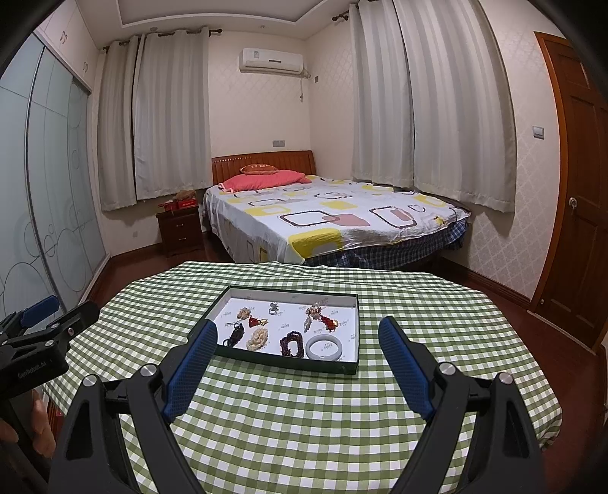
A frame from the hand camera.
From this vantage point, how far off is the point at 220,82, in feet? about 6.9 feet
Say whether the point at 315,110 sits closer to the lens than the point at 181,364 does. nope
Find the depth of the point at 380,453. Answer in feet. about 0.7 feet
